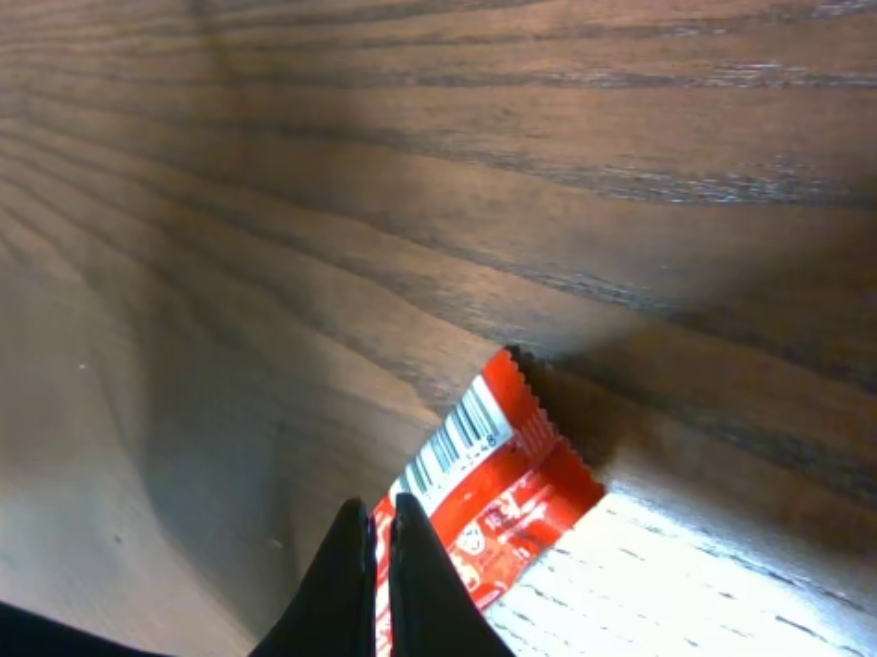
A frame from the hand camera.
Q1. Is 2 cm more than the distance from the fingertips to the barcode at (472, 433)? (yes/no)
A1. no

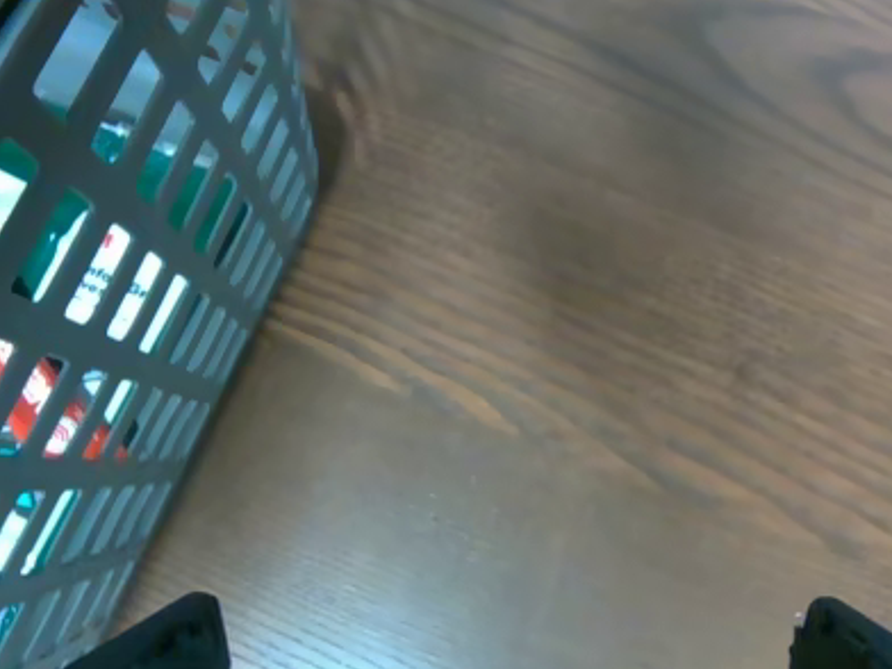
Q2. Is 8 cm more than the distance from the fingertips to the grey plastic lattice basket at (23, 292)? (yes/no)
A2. no

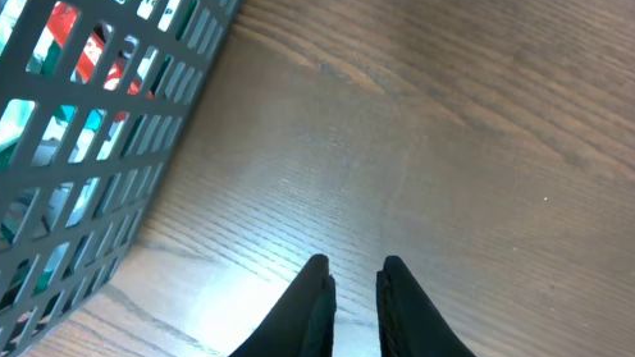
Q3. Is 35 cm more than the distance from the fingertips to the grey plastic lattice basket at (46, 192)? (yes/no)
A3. yes

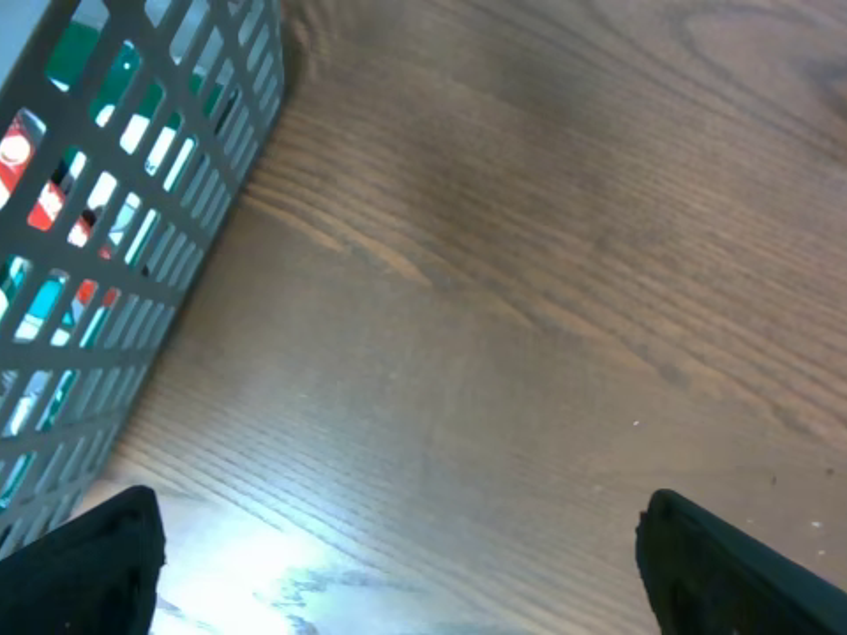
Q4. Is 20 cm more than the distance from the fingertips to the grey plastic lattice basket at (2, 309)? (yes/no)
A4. yes

